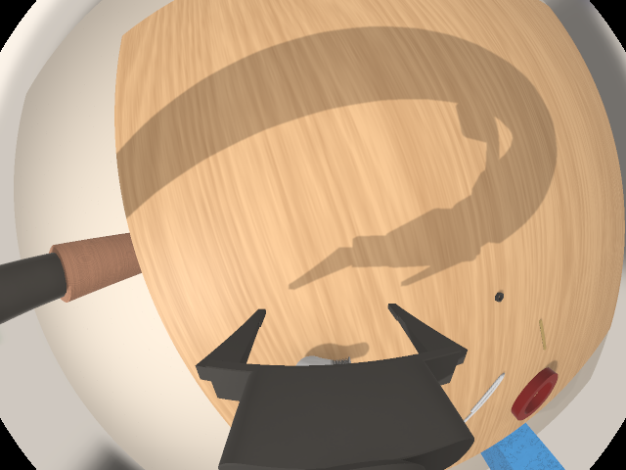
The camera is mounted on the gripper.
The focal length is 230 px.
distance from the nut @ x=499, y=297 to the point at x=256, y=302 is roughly 25 cm
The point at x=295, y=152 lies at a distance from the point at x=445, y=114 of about 15 cm.
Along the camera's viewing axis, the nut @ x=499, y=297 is 18 cm out.
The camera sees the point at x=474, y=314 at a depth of 18 cm.
